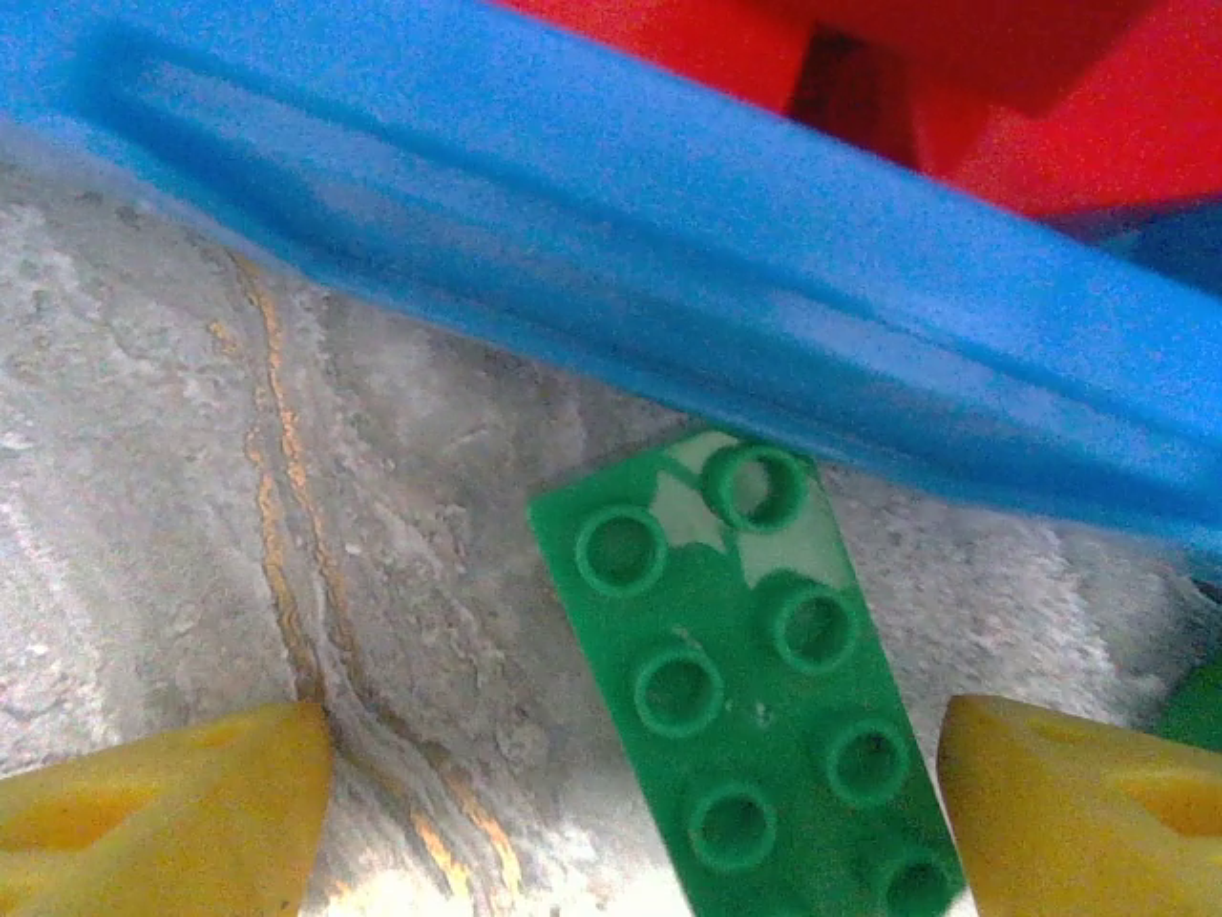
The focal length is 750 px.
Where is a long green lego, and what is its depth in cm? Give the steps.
Pixel: (697, 562)
Edge pixels: (627, 749), (880, 647)
Size in pixels = √((880 − 627)² + (749 − 647)²) = 273 px
Physical size ≈ 3.0 cm
Distance = focal length × physical size ÷ size in pixels = 750 × 3.0 ÷ 273 = 8.2 cm
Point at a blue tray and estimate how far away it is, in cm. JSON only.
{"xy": [461, 163], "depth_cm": 4.1}
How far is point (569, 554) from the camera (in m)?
0.080
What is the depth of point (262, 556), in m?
0.094
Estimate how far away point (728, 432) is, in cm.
8.0
